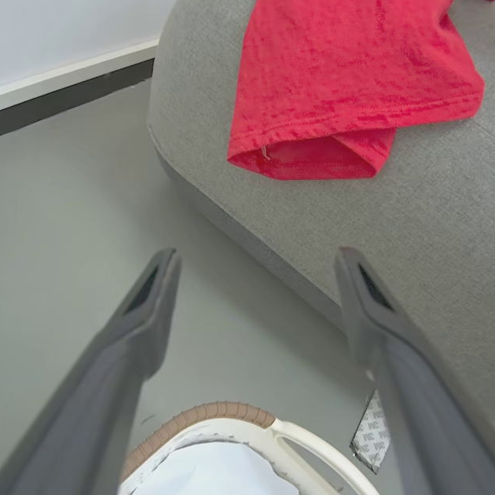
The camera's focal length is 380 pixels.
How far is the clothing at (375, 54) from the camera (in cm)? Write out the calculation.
Physical size: about 17.6 cm
Opposite edges: (244, 36), (474, 68)
Size in the image = sqrt((474 - 244)^2 + (68 - 36)^2) = 232 px
Distance from the camera = focal length * physical size / size in the image = 380 * 17.6 / 232 = 28.8 cm
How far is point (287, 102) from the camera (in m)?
0.295
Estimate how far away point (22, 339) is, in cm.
39.4
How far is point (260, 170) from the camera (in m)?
0.344
